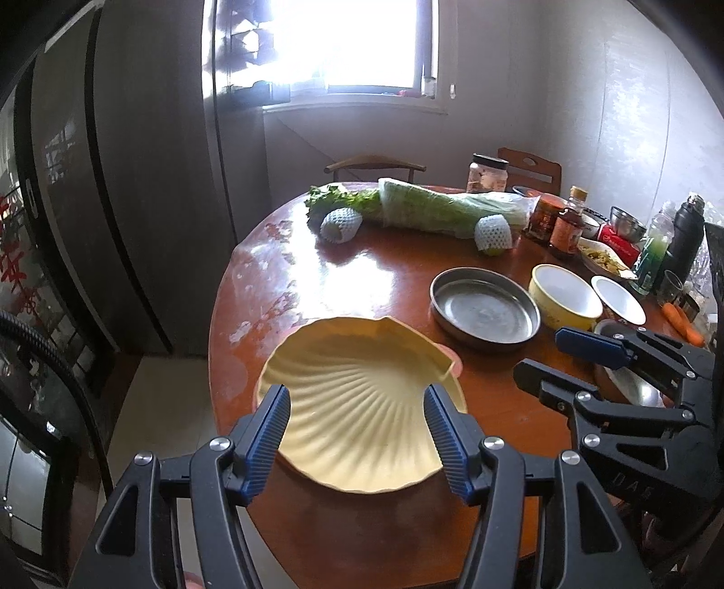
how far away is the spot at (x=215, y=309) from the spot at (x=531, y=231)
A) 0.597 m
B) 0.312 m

A

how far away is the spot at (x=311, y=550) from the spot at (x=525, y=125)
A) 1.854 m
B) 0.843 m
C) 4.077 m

A

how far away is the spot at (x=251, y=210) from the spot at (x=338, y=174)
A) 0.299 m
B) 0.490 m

B

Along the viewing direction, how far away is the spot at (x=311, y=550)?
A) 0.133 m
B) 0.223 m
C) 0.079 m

A

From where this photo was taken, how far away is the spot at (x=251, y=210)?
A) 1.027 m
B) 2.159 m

A

